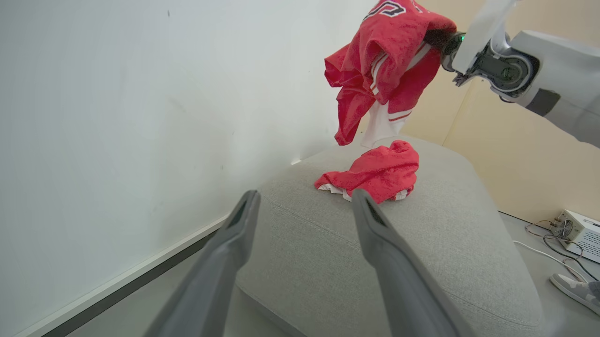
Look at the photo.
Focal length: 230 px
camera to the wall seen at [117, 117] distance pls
From the lens, the wall seen at [117, 117] is about 380 mm away.
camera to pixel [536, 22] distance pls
From the lens, pixel [536, 22] is about 1068 mm away.
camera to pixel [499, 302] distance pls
From the lens, pixel [499, 302] is about 312 mm away.
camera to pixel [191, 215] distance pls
From the lens, pixel [191, 215] is about 624 mm away.
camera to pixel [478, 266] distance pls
From the lens, pixel [478, 266] is about 351 mm away.
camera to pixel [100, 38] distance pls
From the lens, pixel [100, 38] is about 319 mm away.
